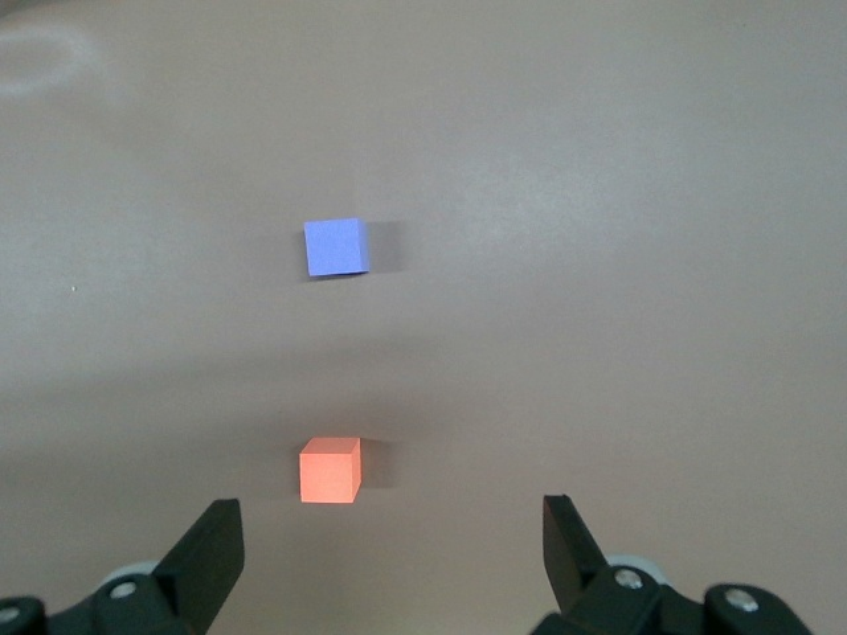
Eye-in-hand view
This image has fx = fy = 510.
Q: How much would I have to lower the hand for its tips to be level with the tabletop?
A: I'd estimate 47.0 centimetres.
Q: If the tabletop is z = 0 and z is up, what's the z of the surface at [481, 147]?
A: Its height is 0.0 centimetres.
